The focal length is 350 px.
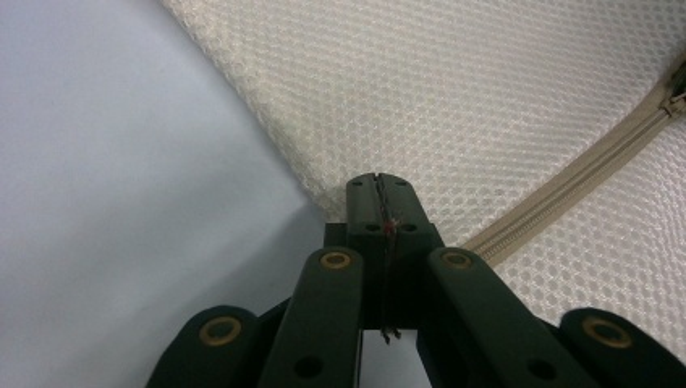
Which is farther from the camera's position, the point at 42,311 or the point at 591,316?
the point at 42,311

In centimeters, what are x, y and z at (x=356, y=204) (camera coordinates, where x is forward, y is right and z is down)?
(8.6, 0.3, 0.2)

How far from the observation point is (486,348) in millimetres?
48

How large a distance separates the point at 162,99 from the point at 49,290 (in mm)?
68

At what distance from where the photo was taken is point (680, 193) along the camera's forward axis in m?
0.131

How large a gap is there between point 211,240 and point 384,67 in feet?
0.289

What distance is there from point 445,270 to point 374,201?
2.8 centimetres

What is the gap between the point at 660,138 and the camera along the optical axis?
0.135 meters

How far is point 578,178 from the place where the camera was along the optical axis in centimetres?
11.7

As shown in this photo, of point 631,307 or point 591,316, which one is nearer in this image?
point 591,316

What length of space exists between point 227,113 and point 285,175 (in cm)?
3.0

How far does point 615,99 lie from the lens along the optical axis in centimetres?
13.6

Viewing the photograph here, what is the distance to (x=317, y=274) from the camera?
64mm

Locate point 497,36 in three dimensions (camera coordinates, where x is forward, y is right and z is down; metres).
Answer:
(0.143, 0.063, -0.065)

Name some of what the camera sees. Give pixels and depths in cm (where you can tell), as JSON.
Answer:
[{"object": "mesh", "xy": [487, 97]}, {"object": "zipper", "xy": [568, 194], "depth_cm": 11.5}]

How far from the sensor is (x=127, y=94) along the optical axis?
0.119 m

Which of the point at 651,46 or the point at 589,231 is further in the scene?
the point at 651,46

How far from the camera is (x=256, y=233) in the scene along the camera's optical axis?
11.1 centimetres
